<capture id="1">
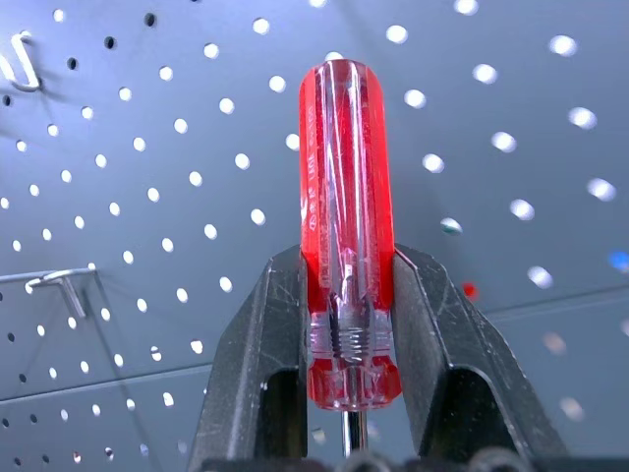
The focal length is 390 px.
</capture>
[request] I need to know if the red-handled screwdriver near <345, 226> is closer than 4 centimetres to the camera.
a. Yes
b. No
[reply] b. No
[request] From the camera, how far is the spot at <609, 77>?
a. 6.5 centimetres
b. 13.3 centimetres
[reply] b. 13.3 centimetres
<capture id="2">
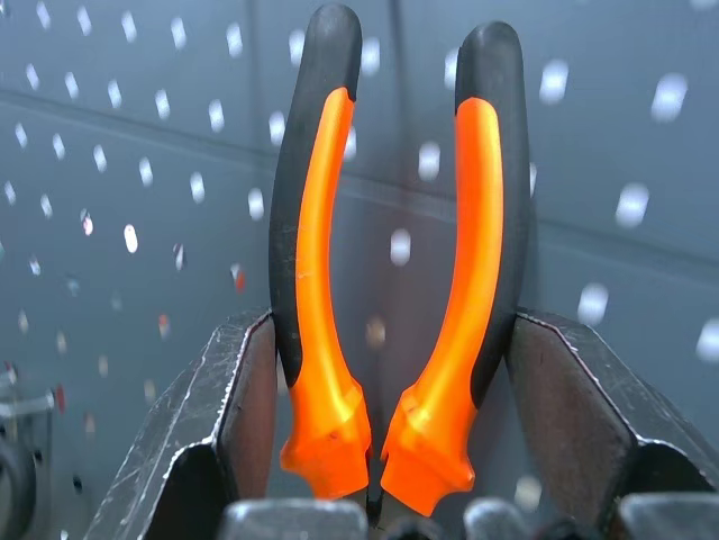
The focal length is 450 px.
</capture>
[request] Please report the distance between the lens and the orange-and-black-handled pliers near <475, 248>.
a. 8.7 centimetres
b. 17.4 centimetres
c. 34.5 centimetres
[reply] a. 8.7 centimetres
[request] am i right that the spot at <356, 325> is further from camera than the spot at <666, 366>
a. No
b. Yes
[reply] b. Yes
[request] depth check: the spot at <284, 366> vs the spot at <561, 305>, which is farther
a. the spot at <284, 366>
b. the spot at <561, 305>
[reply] b. the spot at <561, 305>
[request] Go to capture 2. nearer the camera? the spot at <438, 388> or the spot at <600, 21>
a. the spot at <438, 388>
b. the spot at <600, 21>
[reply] a. the spot at <438, 388>
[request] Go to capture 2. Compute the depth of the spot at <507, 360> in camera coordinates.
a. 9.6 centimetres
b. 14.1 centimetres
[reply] a. 9.6 centimetres
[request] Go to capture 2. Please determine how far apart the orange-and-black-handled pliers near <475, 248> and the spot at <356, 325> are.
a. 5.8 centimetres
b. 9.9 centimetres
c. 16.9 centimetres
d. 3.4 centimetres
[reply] a. 5.8 centimetres
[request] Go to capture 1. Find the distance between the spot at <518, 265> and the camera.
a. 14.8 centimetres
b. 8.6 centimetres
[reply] a. 14.8 centimetres
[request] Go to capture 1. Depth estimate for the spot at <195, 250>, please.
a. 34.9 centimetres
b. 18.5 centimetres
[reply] b. 18.5 centimetres
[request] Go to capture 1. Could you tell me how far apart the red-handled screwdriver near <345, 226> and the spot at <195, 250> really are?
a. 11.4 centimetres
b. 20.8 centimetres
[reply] a. 11.4 centimetres
